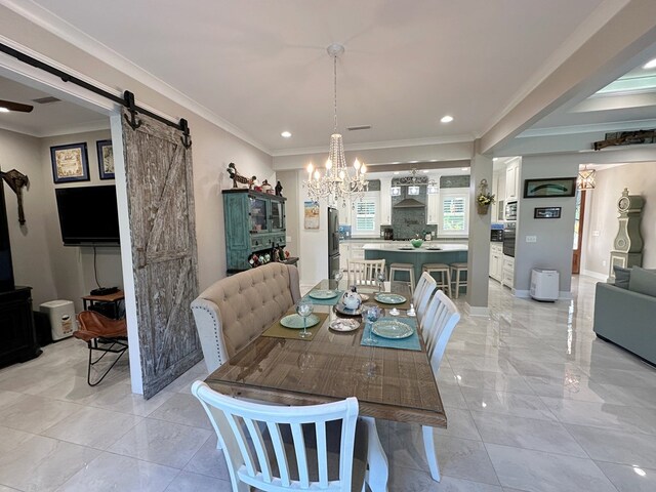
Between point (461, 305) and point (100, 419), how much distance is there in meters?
4.83

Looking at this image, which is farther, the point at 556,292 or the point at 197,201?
the point at 556,292

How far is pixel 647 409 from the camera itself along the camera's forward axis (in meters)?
2.10

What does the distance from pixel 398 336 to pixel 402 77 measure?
2.18 meters

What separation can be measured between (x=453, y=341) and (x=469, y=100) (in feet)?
8.99

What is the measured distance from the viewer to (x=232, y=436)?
1011 millimetres

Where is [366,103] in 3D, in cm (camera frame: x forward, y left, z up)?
(292, -41, 152)

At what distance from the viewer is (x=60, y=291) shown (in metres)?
3.71

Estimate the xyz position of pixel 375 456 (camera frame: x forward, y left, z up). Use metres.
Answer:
(1.26, -0.22, -0.97)

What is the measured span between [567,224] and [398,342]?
17.4ft

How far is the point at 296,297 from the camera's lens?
2.73m

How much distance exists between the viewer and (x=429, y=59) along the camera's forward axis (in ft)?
7.06

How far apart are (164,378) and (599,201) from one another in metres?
9.29

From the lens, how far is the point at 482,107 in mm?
3062

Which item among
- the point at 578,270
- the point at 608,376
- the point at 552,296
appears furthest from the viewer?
the point at 578,270

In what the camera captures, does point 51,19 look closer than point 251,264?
Yes

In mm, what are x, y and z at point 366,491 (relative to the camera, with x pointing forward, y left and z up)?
(1479, -207, -1325)

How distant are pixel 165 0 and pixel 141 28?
37 cm

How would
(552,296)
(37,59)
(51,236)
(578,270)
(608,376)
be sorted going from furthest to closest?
(578,270) > (552,296) > (51,236) > (608,376) > (37,59)

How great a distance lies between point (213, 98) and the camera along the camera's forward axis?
9.16 ft

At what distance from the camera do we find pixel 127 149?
212cm

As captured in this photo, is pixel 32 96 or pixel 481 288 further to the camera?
pixel 481 288

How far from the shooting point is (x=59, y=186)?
3.54 meters
